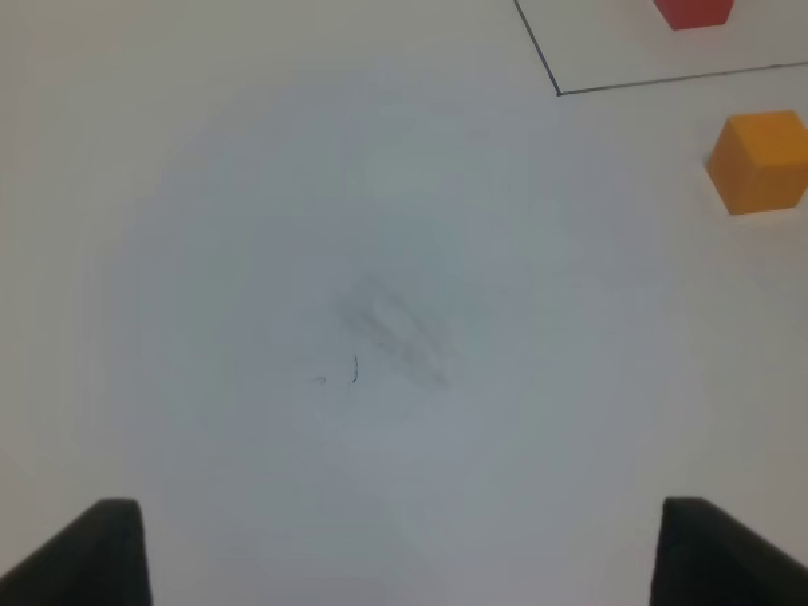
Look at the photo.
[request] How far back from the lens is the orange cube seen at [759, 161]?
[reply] 44.2 cm.
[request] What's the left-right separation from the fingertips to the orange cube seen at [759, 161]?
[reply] Right 19.9 cm.
